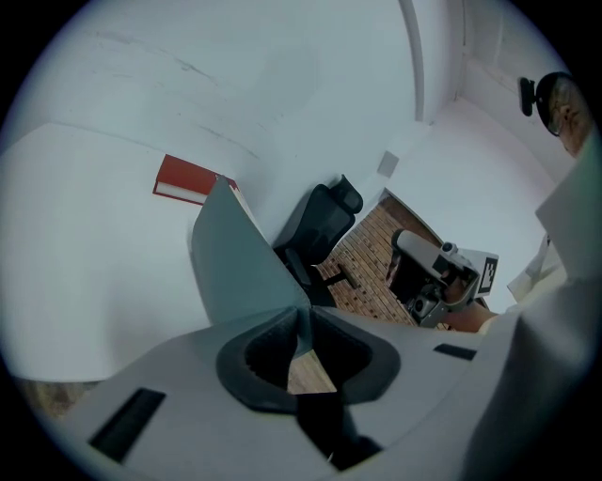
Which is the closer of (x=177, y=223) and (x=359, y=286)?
(x=177, y=223)

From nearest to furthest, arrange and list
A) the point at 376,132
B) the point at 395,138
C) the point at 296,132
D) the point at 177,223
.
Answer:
1. the point at 177,223
2. the point at 296,132
3. the point at 376,132
4. the point at 395,138

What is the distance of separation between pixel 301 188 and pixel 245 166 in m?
0.38

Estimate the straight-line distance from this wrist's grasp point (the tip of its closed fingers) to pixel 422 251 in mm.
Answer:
149

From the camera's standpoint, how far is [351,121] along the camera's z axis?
0.62 metres

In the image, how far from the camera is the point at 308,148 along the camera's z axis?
638 mm

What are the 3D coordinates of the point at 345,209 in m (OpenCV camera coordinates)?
(0.332, -0.233, 1.031)

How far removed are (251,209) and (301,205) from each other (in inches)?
14.03

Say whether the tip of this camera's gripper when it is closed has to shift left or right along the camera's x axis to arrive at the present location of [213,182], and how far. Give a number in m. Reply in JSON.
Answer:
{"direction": "left", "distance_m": 0.263}

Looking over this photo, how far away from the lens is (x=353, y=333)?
0.214 feet

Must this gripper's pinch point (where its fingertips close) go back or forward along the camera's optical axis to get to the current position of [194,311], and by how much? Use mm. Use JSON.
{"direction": "forward", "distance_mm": 49}

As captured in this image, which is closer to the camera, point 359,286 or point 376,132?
point 376,132

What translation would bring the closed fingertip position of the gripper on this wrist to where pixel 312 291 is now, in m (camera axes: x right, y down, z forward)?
(0.069, 0.313, 0.847)

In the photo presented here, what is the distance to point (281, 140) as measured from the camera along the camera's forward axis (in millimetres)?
536

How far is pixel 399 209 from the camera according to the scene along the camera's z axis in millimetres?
1194

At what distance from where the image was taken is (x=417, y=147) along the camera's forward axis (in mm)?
945

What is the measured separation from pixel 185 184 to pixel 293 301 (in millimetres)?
359

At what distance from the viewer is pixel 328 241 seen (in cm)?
110.5

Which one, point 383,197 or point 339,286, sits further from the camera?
point 339,286

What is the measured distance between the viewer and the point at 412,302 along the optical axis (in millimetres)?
182

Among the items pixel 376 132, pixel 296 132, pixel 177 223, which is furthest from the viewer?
pixel 376 132

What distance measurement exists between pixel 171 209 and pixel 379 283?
1527 mm

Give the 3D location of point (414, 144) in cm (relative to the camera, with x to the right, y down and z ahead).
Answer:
(99.2, -84.5, 90.6)

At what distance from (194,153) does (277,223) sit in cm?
64.3

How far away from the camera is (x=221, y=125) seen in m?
0.37

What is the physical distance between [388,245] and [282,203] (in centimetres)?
106.6

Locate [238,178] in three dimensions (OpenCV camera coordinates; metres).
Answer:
(-0.281, -0.270, 0.568)
